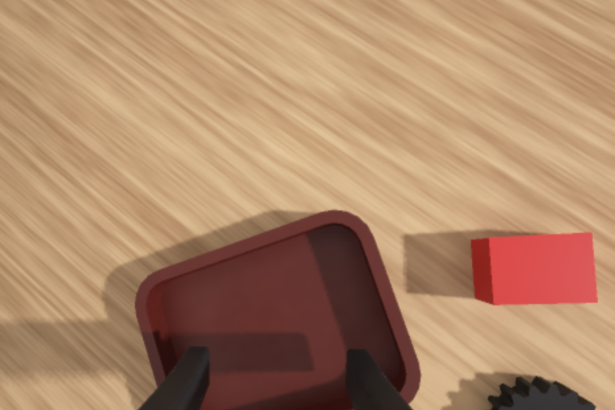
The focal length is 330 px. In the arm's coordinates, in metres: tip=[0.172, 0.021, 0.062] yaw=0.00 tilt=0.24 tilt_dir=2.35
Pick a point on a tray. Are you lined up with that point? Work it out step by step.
Tray: at (278, 329)
Spot straight below the gripper: (285, 352)
Gap right in the image ≈ -0.003 m
Gap up in the image ≈ 0.011 m
Image right, in the arm's axes = (cos(yaw), sin(yaw)) = (cos(0.00), sin(0.00)) = (1.000, 0.000)
Image up, in the arm's axes = (-sin(yaw), cos(yaw)) = (0.000, 1.000)
Move = gap right * image right + gap up * image up = -0.003 * (1.000, 0.000) + 0.011 * (0.000, 1.000) = (-0.003, 0.011) m
New position = tip + move = (0.172, 0.021) + (-0.003, 0.011) = (0.169, 0.032) m
Length of the move = sqrt((-0.003)^2 + 0.011^2) = 0.011 m
Lined up (within 0.02 m)? 0.011 < 0.02, so yes
